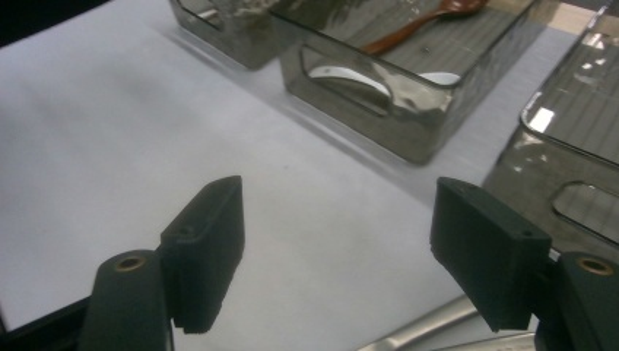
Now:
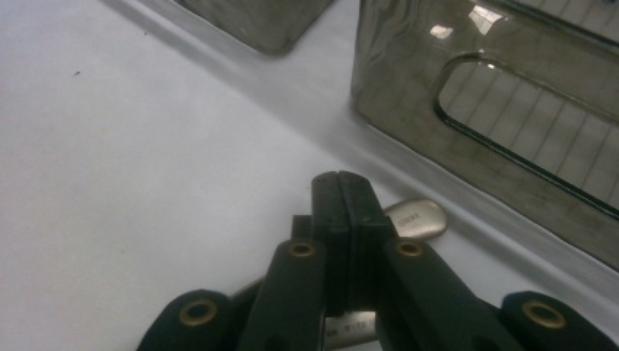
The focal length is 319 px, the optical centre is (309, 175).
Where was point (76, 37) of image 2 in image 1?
[284, 144]
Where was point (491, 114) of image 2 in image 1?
[577, 214]
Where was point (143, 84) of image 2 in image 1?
[331, 177]
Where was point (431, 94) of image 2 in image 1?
[549, 202]
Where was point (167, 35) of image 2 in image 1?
[343, 147]
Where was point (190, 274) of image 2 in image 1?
[377, 304]
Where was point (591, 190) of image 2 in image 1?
out of view
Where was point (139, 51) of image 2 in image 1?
[325, 156]
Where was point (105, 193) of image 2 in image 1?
[313, 245]
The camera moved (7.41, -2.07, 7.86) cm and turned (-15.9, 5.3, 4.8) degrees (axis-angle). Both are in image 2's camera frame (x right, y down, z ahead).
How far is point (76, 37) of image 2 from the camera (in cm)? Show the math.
Match in image 1: (284, 144)
Lens distortion: small
Corrected for the turn = (284, 144) rotated by (15.9, -5.3, -4.8) degrees = (244, 52)
Parallax in x = 244 − 76 = 168 px
Pixels from centre = 244 − 309 = -65 px
Depth = (focal length × move right − pixels from centre × move ahead) / parallax = (319 × 7.41 − (-65) × 7.86) / 168 = (2363.79 − (-510.9)) / 168 = 2874.69 / 168 = 17.1 cm
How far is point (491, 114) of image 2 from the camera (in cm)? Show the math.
Match in image 1: (577, 214)
Lens distortion: small
Corrected for the turn = (577, 214) rotated by (15.9, -5.3, -4.8) degrees = (532, 105)
Parallax in x = 532 − 491 = 41 px
Pixels from centre = 532 − 309 = 223 px
Depth = (focal length × move right − pixels from centre × move ahead) / parallax = (319 × 7.41 − 223 × 7.86) / 41 = (2363.79 − 1752.78) / 41 = 611.01 / 41 = 14.9 cm
